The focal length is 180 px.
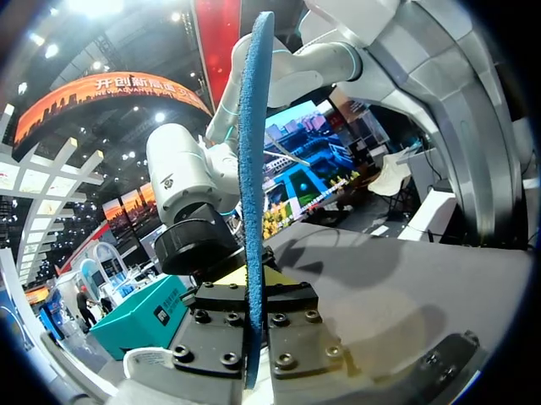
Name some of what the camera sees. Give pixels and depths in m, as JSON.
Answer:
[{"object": "insole", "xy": [252, 169], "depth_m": 0.068}]

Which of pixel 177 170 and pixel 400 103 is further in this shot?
pixel 400 103

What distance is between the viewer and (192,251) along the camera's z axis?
0.141m

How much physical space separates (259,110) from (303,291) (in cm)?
8.4

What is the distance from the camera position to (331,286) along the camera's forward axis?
30.2cm

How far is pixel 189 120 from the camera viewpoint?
5131 millimetres

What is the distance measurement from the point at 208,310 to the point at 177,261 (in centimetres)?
8.5

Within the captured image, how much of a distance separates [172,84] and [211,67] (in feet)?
3.702

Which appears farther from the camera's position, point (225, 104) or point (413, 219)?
point (413, 219)

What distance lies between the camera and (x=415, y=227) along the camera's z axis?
53.7 cm

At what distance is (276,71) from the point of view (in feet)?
0.887

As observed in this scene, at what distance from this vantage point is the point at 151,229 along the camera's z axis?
18.321ft

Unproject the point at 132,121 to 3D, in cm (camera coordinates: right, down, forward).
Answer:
(-376.3, -230.9, 368.2)

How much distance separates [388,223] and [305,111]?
1946mm

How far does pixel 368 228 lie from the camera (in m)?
1.843

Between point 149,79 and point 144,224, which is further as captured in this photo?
point 144,224

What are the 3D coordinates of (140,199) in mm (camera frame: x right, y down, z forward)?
(-4689, -89, 5637)

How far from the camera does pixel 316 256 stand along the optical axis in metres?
0.466
